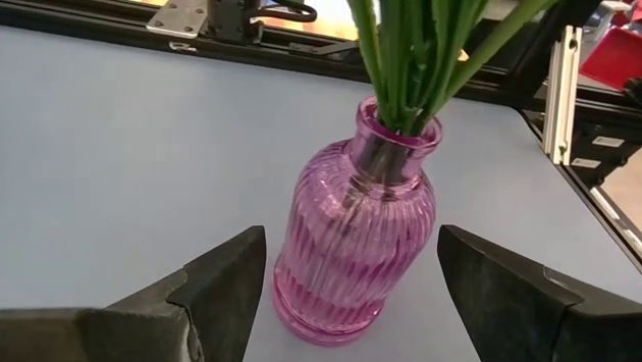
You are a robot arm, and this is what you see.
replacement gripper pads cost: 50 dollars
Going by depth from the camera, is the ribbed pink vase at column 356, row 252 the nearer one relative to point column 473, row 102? yep
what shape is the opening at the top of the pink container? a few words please round
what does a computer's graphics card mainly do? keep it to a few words renders images for the display
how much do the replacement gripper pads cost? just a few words 50 dollars
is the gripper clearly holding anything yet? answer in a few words no, nothing yet
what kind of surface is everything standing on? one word table
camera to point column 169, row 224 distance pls 8.4 in
